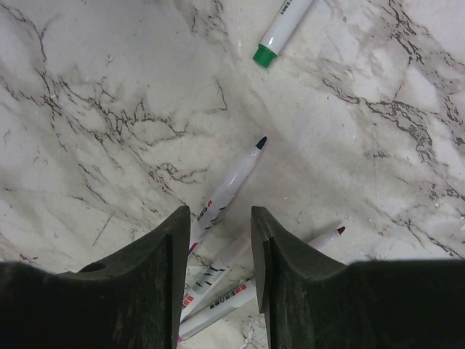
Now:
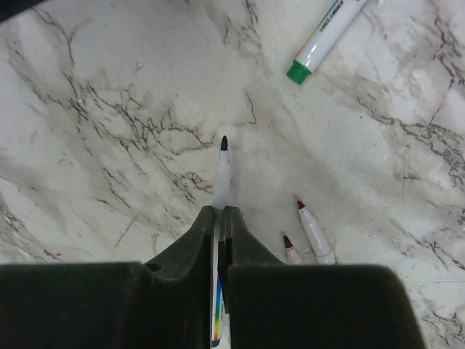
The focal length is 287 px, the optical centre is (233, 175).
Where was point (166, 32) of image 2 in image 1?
[136, 24]
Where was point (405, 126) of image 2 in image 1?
[370, 104]
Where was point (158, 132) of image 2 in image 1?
[132, 124]
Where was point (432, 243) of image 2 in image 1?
[407, 221]
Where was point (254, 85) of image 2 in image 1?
[223, 72]
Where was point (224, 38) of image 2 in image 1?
[191, 27]
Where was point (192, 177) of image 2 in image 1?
[168, 167]
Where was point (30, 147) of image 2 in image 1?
[3, 146]
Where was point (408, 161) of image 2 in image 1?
[376, 139]
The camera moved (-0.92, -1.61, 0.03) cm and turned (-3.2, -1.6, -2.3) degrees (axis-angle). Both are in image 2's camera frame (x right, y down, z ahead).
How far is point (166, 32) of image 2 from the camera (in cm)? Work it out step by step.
In image 1: (136, 24)
Lens distortion: small
Without the rotation = (136, 24) rotated by (3.2, 1.6, 2.3) degrees = (148, 1)
Shift in y = 1 - 32 = -31 px
Pixels from centre = 1 - 175 = -174 px
Depth = (focal length · move down - pixels from centre · move ahead) / shift = (287 · (-1.61) - (-174) · 0.03) / (-31) = (-462.07 - (-5.22)) / (-31) = -456.85 / (-31) = 14.7 cm
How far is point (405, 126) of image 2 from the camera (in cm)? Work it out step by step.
In image 1: (370, 104)
Lens distortion: small
Without the rotation = (370, 104) rotated by (3.2, 1.6, 2.3) degrees = (385, 92)
Shift in y = 92 - 126 = -34 px
Pixels from centre = 92 - 175 = -83 px
Depth = (focal length · move down - pixels from centre · move ahead) / shift = (287 · (-1.61) - (-83) · 0.03) / (-34) = (-462.07 - (-2.49)) / (-34) = -459.58 / (-34) = 13.5 cm
